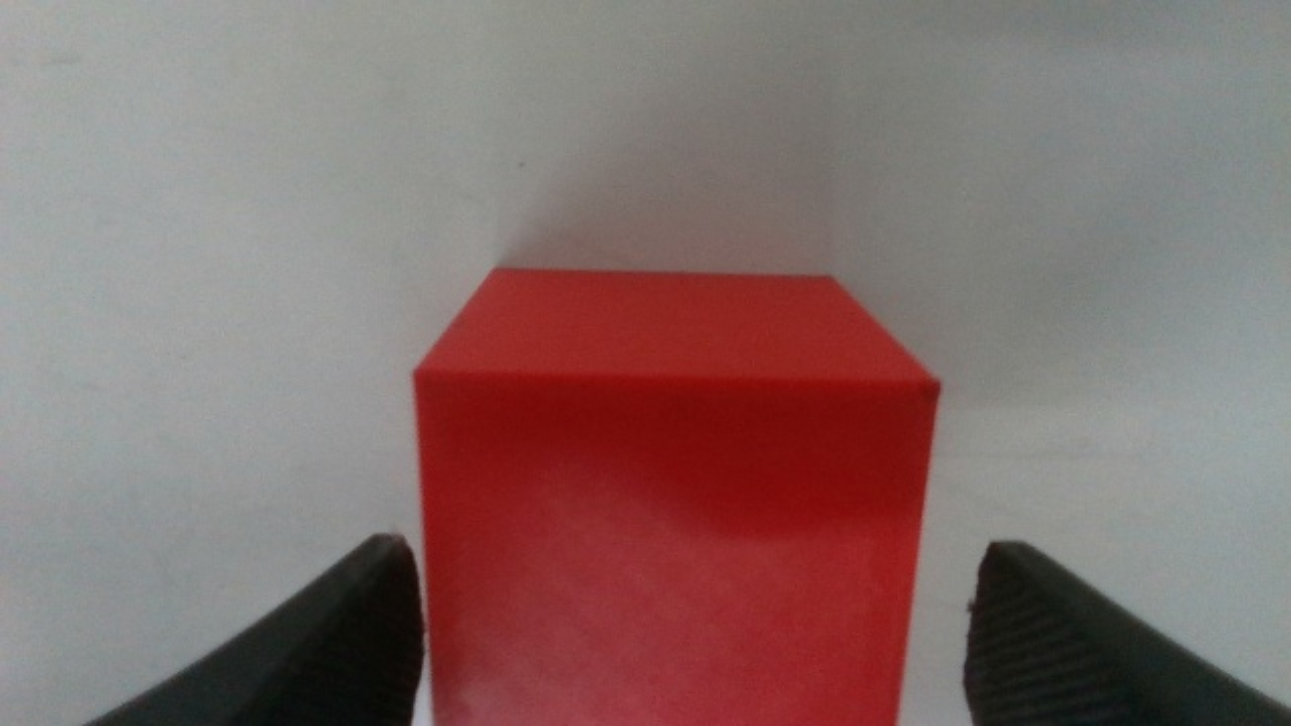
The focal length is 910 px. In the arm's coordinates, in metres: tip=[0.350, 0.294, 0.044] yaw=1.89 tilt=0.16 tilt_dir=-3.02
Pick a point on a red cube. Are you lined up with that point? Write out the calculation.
Red cube: at (674, 420)
Going straight down, the gripper lands at: (688, 613)
Error right in the image ≈ -0.003 m
Error up in the image ≈ 0.033 m
Image right, in the arm's axes = (cos(yaw), sin(yaw)) = (cos(1.89), sin(1.89)) = (-0.314, 0.949)
Image up, in the arm's axes = (-sin(yaw), cos(yaw)) = (-0.949, -0.314)
Move = error right × image right + error up × image up = -0.003 × (-0.314, 0.949) + 0.033 × (-0.949, -0.314) = (-0.030, -0.013) m
Goal = tip + move = (0.350, 0.294) + (-0.030, -0.013) = (0.320, 0.281) m
Length of the move = √((-0.030)² + (-0.013)²) = 0.033 m
Lined up (within 0.02 m)? 0.033 ≥ 0.02, so no
